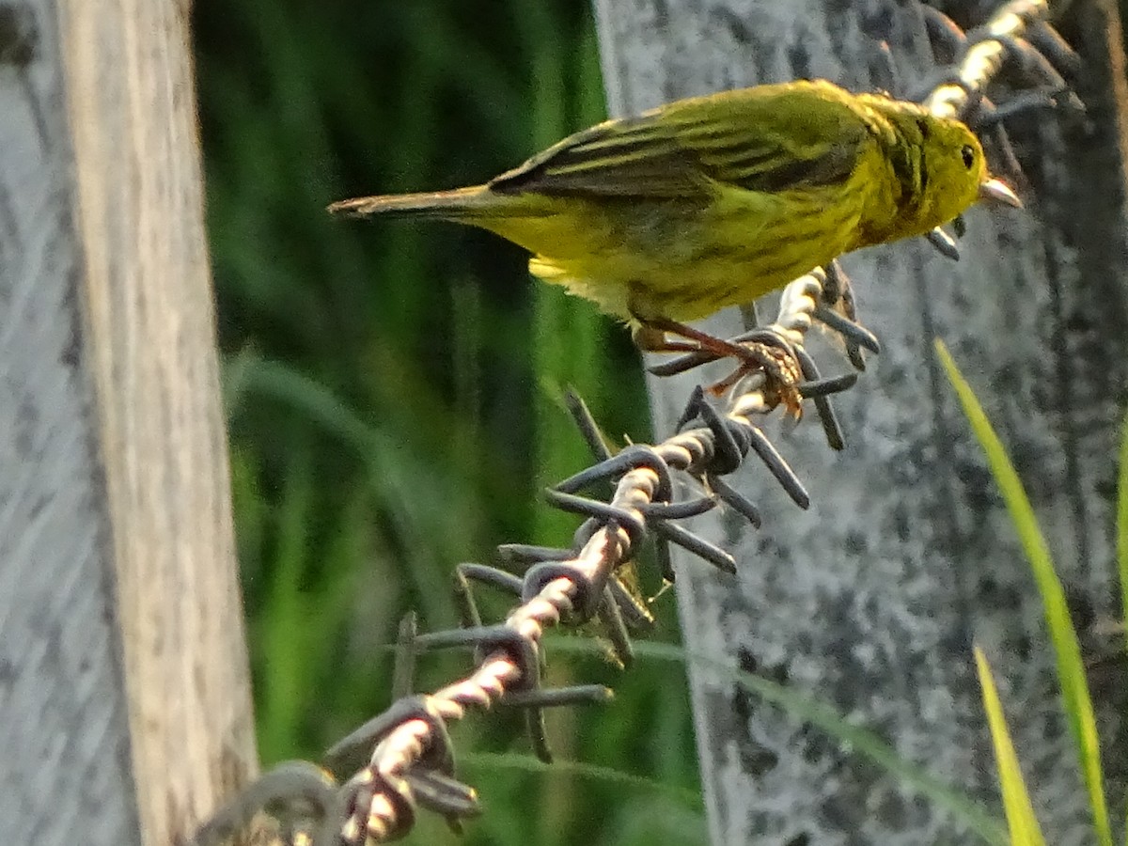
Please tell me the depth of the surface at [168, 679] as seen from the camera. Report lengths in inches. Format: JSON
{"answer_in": 9.2}
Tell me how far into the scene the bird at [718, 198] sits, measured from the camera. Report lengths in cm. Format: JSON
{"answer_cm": 43.6}
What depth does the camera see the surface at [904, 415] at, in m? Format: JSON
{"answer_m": 0.372}
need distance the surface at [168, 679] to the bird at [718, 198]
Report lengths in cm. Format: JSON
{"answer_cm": 22.0}
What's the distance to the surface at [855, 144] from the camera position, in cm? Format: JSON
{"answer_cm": 44.9}
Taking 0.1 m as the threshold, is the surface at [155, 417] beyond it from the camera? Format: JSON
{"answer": true}
